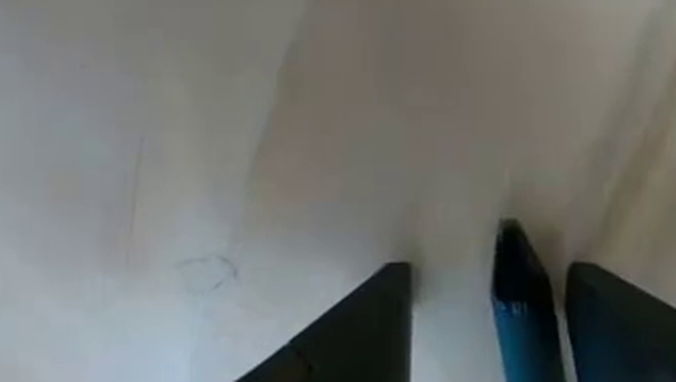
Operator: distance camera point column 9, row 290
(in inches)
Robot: Somewhere near 4.7 in.
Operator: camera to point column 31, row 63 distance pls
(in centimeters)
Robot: Looks like 10.2 cm.
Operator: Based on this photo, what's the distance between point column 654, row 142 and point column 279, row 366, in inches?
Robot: About 2.5 in, straight-line.
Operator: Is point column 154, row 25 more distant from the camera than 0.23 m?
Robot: no
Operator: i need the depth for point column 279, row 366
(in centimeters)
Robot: The camera is 7.1 cm from point column 279, row 366.
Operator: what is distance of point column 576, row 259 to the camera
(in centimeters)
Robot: It's roughly 10.1 cm from the lens.
